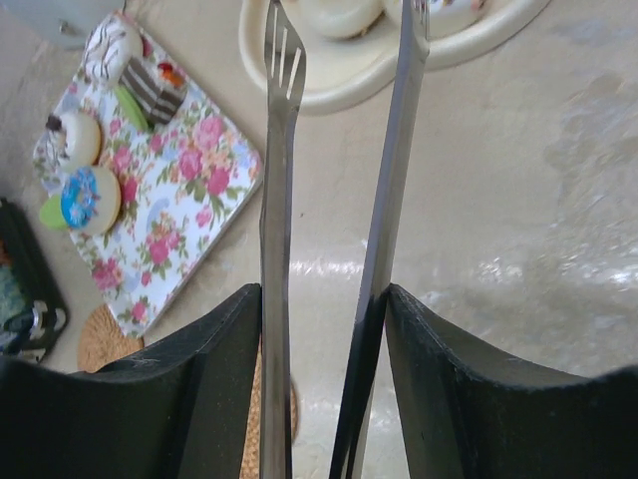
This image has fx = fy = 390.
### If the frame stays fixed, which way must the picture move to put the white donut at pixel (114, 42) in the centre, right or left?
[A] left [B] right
B

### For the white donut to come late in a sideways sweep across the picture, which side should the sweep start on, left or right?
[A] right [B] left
A

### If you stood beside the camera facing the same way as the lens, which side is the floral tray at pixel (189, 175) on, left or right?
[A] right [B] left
B

